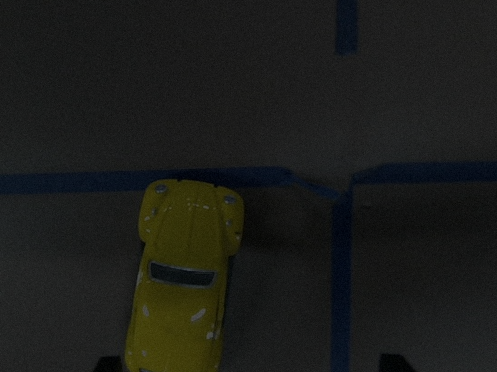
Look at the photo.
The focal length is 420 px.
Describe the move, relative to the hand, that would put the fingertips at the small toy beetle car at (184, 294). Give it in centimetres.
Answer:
Left 2.8 centimeters; up 1.8 centimeters; forward 2.5 centimeters.
